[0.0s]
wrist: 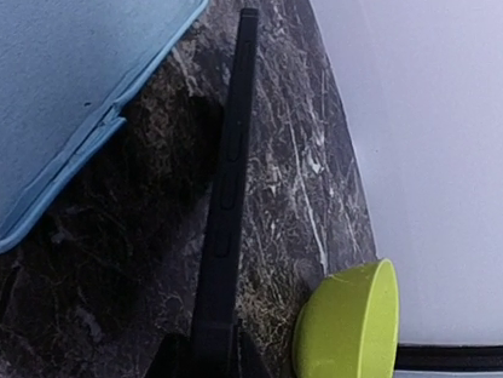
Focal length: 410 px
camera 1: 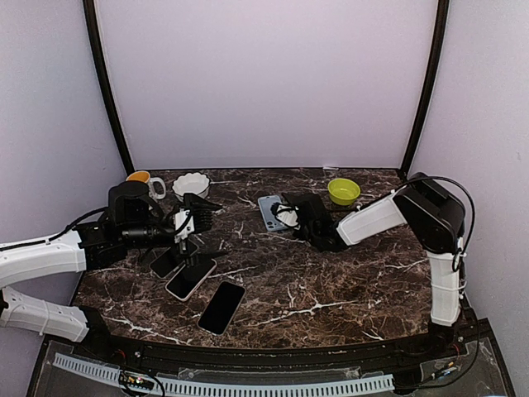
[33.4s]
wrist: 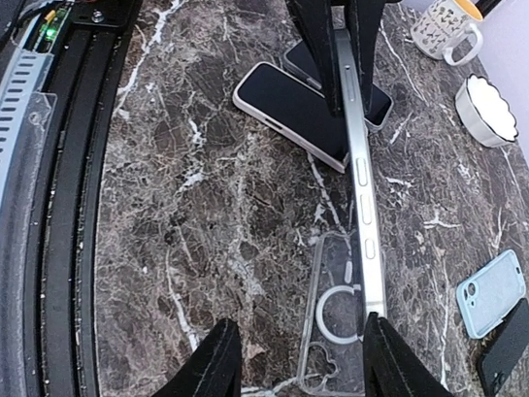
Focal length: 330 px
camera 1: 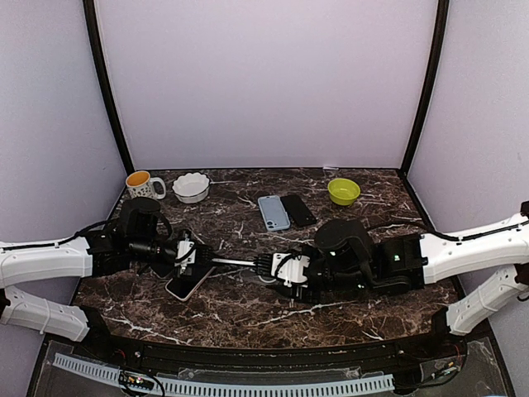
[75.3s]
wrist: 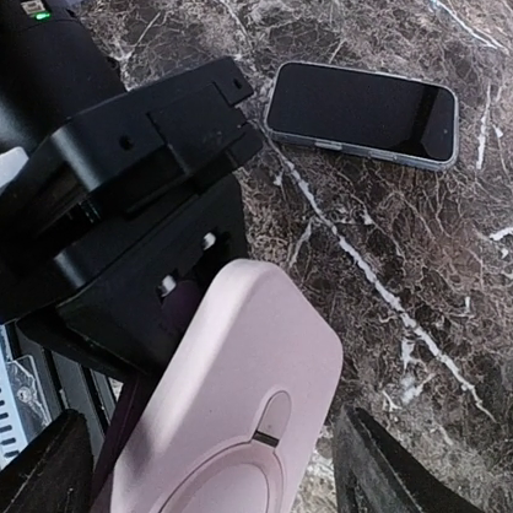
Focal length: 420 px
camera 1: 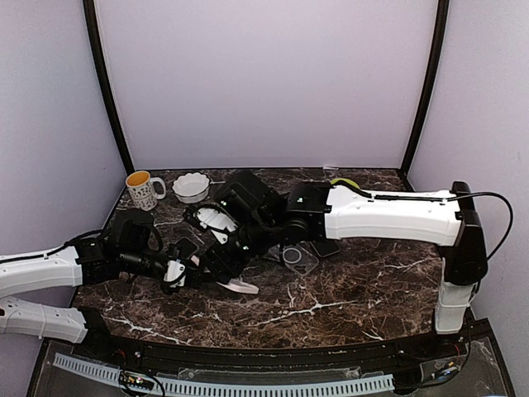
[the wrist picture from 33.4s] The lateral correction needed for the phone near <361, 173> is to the right.
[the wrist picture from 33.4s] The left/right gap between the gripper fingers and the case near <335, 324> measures 30 mm right.
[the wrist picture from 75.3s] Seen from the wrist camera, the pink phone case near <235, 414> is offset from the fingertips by 6 mm right.
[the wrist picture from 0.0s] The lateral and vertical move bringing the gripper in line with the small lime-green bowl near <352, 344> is 76 mm right and 90 mm down.
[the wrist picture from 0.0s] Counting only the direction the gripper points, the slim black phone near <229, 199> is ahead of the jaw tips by 22 mm.
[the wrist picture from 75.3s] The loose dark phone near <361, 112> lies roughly 269 mm from the fingertips.
